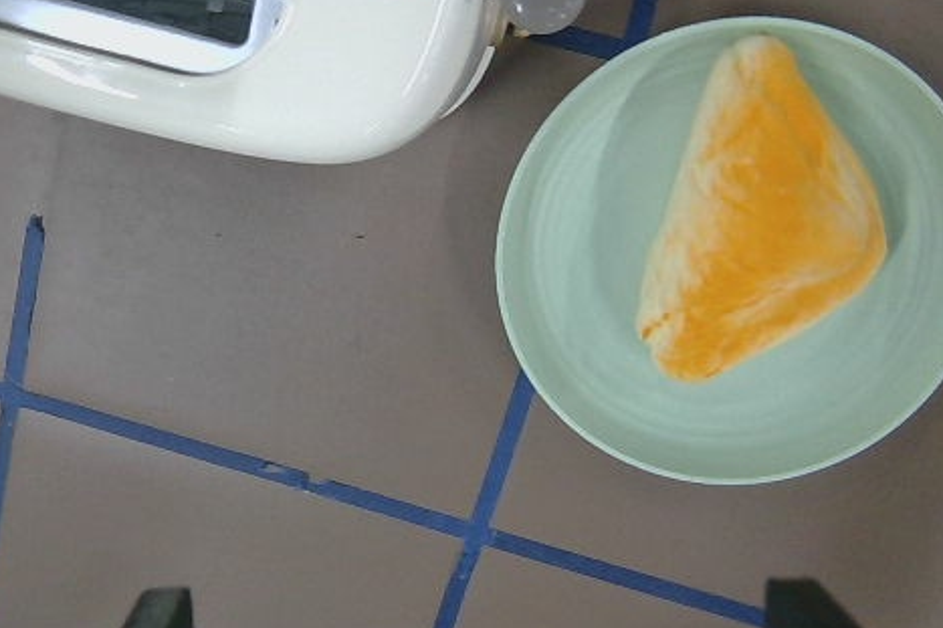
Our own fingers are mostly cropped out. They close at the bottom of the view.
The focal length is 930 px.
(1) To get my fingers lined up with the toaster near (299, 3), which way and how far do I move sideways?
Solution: 4.0 centimeters left
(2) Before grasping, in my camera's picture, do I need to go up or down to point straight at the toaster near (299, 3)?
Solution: Up
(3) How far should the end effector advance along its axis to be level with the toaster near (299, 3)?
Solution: 10.4 centimeters
